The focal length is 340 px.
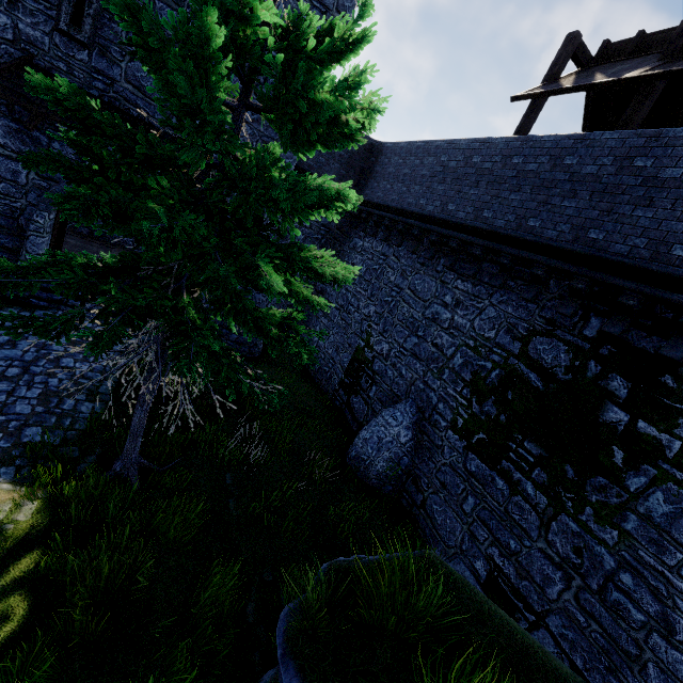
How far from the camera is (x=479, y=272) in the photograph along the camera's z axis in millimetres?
9844

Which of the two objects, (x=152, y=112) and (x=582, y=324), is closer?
(x=582, y=324)

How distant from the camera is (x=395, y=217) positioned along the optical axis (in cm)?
1316

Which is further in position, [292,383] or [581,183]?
[292,383]

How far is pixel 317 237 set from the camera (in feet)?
55.7

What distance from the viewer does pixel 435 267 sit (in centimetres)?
1134

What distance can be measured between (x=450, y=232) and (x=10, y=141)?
12597 millimetres

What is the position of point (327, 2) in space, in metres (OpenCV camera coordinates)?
(-0.45, -10.60, 10.68)

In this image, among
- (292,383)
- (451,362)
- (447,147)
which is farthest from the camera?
(292,383)

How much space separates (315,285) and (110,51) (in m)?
11.0

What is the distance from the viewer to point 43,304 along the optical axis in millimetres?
10898

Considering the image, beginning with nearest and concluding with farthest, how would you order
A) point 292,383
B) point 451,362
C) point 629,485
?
1. point 629,485
2. point 451,362
3. point 292,383

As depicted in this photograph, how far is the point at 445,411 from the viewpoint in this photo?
31.8 feet

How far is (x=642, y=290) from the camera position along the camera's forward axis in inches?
247

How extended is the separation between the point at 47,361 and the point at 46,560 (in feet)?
17.8

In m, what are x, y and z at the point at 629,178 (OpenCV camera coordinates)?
(5.74, -3.25, 6.82)

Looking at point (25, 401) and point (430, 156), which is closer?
point (25, 401)

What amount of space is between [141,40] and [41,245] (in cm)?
938

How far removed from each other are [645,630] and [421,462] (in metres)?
5.27

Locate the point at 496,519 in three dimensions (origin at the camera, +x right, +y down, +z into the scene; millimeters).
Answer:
(3574, 4089, 7859)

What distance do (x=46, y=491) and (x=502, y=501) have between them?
29.4ft

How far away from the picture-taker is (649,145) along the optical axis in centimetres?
666

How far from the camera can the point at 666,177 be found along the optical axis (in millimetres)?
6316
